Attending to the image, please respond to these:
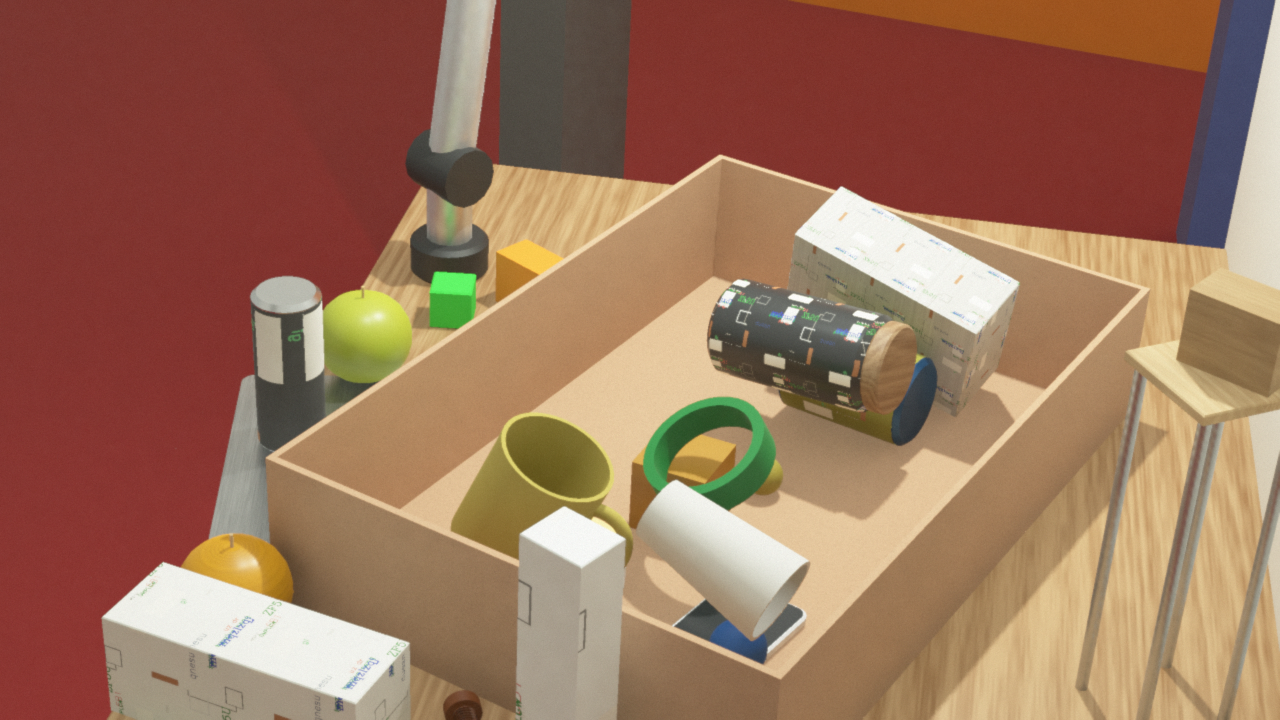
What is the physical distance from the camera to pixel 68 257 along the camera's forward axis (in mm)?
3598

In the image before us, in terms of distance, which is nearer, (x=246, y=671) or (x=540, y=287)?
(x=246, y=671)

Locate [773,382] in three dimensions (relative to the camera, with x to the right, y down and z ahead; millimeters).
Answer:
(103, 17, 1677)

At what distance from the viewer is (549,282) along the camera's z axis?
1.714 meters

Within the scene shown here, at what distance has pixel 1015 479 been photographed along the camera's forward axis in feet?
5.183

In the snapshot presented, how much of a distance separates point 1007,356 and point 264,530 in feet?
2.100

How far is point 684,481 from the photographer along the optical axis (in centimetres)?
158.0

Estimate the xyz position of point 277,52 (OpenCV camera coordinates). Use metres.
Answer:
(-0.727, -0.617, 4.367)

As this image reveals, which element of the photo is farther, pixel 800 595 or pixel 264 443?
pixel 264 443

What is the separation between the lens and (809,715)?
1357 millimetres

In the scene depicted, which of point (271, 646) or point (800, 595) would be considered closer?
point (271, 646)

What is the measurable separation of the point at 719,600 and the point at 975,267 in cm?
44.2

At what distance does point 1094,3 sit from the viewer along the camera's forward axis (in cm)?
450.5

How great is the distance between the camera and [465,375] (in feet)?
5.411

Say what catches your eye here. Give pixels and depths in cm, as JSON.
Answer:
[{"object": "cup", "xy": [723, 558], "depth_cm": 141.4}, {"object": "can", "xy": [287, 359], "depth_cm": 164.0}]

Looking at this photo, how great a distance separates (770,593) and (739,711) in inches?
4.03

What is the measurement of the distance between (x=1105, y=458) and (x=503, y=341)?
490 millimetres

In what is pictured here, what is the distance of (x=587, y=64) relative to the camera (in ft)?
9.854
